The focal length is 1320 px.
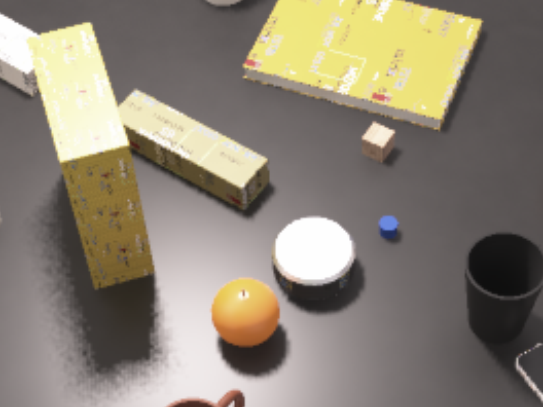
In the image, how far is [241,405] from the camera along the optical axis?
121.7cm

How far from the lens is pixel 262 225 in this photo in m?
1.397

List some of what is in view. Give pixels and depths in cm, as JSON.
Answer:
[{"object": "box", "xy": [194, 151], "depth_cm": 141.1}]

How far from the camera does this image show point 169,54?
1.552 meters

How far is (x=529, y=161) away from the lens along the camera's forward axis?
4.706ft

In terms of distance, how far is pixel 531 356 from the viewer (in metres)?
1.277

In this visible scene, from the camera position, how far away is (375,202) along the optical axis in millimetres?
1409

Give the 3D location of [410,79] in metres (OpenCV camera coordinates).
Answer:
(0.156, -0.139, 1.487)

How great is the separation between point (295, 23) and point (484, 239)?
0.417 metres

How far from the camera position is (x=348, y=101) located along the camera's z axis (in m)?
1.488

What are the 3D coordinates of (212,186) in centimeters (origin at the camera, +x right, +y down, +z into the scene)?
(-6.3, -1.8, 141.3)

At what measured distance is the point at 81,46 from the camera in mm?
1276
